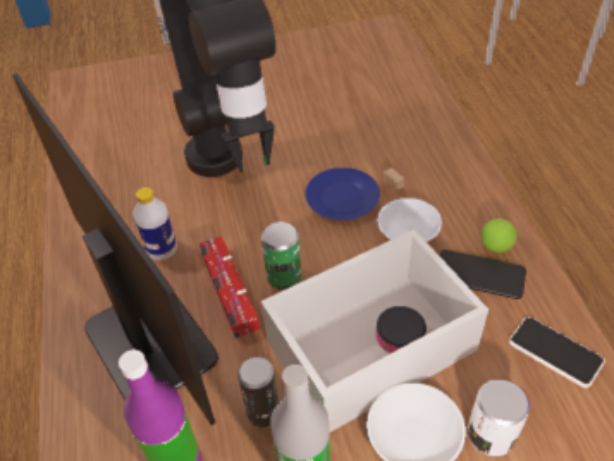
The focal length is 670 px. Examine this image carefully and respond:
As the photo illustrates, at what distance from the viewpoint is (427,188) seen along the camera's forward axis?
1.41m

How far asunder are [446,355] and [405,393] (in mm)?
93

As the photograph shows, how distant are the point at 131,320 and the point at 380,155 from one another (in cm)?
68.1

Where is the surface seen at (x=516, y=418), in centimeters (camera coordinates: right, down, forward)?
(29.5, 26.5, 93.8)

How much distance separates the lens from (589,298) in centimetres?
201.9

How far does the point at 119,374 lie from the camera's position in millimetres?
1127

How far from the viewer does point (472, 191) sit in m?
1.40

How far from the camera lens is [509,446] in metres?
1.00

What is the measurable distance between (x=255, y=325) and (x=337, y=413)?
23.5 cm

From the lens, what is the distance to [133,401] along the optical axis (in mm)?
850

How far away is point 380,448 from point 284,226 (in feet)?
1.34

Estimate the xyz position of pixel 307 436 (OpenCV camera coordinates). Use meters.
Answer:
(0.000, 0.258, 0.836)

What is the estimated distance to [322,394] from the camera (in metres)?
0.96

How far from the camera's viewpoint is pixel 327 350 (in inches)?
45.31

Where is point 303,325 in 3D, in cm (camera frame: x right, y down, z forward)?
(-0.6, 16.8, 117.4)

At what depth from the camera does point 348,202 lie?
4.549ft
